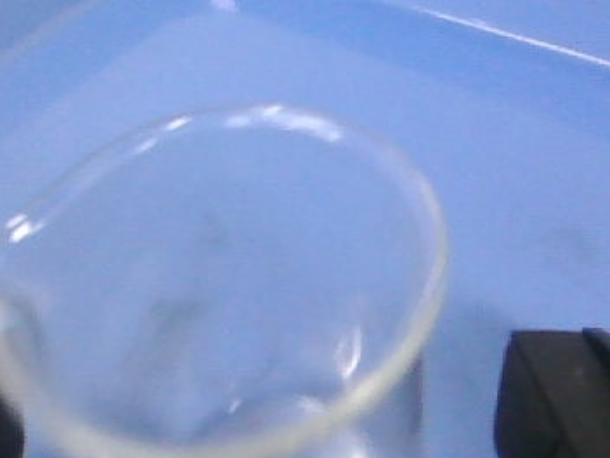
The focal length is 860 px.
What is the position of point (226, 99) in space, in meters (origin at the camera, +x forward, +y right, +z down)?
(0.210, -0.020, -0.032)

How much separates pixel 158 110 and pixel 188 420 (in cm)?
8.7

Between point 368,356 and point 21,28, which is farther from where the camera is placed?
point 21,28

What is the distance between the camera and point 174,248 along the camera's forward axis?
0.539ft

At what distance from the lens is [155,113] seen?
0.207m

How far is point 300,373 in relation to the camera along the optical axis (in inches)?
6.04

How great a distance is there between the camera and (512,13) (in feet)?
0.652

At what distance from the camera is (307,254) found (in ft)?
0.524

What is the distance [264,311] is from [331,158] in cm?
4.5

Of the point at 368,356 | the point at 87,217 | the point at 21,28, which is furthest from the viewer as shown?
the point at 21,28

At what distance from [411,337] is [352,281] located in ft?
0.049

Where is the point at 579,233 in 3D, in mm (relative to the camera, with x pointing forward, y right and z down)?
(174, 54, 1)

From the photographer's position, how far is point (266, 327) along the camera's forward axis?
0.159m

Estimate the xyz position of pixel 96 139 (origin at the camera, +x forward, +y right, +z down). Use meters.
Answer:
(0.202, -0.050, -0.021)

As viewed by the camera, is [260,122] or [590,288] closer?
[590,288]

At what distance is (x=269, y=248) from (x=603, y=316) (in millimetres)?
61

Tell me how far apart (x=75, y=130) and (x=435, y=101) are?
87mm

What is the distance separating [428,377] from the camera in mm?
153

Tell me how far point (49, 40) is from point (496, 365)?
0.146 metres

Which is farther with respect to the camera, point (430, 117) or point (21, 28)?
point (21, 28)

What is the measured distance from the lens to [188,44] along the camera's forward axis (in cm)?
22.8

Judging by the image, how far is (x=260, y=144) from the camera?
19.3 centimetres

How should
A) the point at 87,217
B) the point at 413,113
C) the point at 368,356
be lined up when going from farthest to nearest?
the point at 413,113 → the point at 87,217 → the point at 368,356
